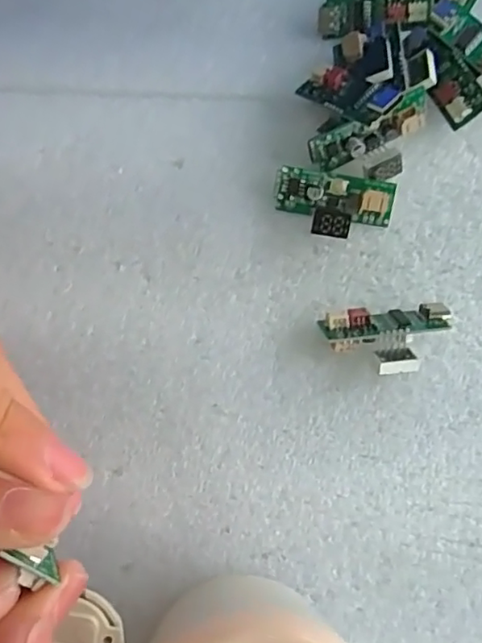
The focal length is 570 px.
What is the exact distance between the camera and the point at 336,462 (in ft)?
0.550

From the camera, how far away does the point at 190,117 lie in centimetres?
20.3

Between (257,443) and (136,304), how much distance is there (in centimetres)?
5.8

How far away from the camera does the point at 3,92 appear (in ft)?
0.668

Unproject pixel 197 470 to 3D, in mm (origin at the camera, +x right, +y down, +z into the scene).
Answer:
(-13, 44, 165)

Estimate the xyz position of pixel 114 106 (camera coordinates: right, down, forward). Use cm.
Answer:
(-4.4, -7.4, 20.4)

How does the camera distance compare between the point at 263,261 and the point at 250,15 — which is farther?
the point at 250,15

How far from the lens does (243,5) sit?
8.73 inches

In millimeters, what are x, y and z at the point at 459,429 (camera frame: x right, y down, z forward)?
(67, 33, 173)

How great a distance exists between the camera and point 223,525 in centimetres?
16.1

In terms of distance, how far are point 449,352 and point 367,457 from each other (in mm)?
43

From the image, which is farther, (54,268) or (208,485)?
(54,268)

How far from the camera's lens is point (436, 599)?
159 millimetres

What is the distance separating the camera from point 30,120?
0.199 metres

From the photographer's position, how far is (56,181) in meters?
0.195

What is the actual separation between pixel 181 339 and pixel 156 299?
1.6 cm

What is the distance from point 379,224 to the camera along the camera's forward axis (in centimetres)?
19.2

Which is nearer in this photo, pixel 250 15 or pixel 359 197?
pixel 359 197

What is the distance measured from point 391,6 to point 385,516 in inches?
6.82

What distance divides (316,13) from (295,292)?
0.108m

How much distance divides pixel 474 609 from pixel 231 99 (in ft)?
0.594

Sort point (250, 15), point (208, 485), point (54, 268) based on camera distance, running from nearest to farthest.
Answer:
point (208, 485)
point (54, 268)
point (250, 15)

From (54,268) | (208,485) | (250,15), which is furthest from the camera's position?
(250,15)
